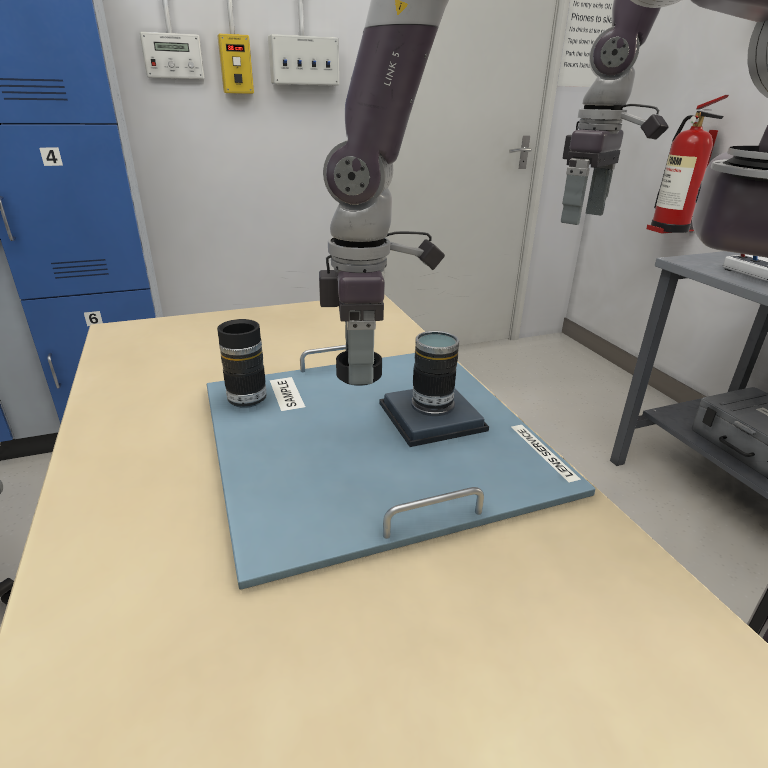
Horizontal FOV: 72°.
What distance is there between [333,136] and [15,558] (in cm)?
192.6

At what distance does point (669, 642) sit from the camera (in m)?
0.471

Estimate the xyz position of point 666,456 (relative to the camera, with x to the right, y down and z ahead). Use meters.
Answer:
(1.121, 0.288, 2.108)

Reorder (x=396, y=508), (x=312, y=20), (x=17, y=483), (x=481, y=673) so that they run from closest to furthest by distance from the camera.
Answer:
(x=481, y=673) < (x=396, y=508) < (x=17, y=483) < (x=312, y=20)

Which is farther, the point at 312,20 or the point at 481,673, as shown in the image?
the point at 312,20

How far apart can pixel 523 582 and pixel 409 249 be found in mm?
378

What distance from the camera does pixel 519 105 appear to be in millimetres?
2477

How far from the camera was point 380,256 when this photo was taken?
57.8 cm

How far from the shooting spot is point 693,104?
2199 mm

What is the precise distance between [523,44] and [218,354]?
2.210 metres

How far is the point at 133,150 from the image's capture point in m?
2.029

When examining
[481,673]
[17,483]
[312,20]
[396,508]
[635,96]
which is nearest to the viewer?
[481,673]

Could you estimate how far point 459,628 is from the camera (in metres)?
0.479

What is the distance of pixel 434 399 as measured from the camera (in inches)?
28.48

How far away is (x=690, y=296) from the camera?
2349mm

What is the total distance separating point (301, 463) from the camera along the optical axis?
0.669 m

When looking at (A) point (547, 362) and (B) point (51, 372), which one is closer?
(B) point (51, 372)

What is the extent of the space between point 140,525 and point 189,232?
1906 mm

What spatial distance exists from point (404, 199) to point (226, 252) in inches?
33.61

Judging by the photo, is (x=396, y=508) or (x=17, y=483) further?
(x=17, y=483)

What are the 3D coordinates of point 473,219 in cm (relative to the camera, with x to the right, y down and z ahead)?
(44.9, -82.5, 266.2)

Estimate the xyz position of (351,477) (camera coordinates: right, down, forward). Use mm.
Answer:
(-40, 114, 646)

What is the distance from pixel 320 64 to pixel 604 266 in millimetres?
1714
